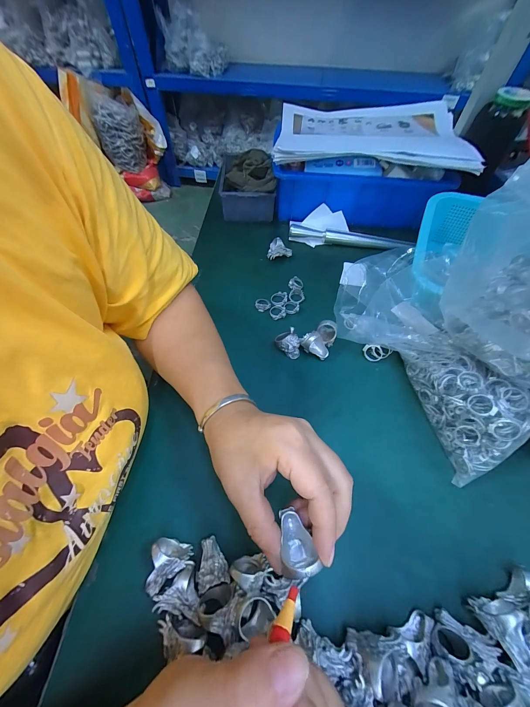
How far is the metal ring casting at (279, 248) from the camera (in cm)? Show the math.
Opposite edges: (267, 252), (292, 252)
Real size ~ 4.0 cm
Size in pixels = 292 - 267 = 25 px
Focal length ~ 270 px
Depth = focal length * real size / size in pixels = 270 * 4.0 / 25 = 43.2 cm
